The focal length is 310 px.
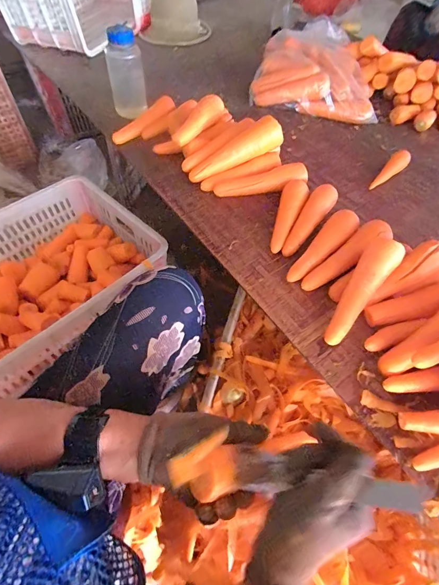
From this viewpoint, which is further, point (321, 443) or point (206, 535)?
point (206, 535)

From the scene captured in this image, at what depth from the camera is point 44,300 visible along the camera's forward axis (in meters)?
0.678

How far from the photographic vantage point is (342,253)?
0.546 m

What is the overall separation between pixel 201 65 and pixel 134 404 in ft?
4.040

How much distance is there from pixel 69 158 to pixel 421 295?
1.169 m

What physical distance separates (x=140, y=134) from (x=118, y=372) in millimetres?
615

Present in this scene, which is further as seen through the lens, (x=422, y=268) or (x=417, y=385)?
(x=422, y=268)

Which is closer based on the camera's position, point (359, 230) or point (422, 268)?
point (422, 268)

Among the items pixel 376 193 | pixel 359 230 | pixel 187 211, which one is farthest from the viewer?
pixel 376 193

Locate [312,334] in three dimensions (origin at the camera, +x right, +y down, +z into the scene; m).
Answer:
(0.150, 0.068, 0.494)

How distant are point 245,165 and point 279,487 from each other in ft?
1.937

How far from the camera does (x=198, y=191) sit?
66.6 cm

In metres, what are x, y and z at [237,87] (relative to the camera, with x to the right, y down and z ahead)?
(0.053, -0.579, 0.895)

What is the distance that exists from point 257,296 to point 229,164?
0.306 m

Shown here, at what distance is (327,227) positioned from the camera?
1.903 ft

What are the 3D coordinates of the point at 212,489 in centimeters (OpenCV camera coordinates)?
(-0.7, 18.8, 29.0)

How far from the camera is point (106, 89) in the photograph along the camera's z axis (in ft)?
3.675

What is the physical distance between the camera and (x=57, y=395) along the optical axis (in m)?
0.362

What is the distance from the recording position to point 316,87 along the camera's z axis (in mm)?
819

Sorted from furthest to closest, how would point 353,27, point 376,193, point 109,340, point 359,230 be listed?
1. point 353,27
2. point 376,193
3. point 359,230
4. point 109,340

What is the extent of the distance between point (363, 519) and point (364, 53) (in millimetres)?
1213

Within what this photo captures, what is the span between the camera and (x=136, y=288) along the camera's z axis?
402mm

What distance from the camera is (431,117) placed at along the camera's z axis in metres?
0.864
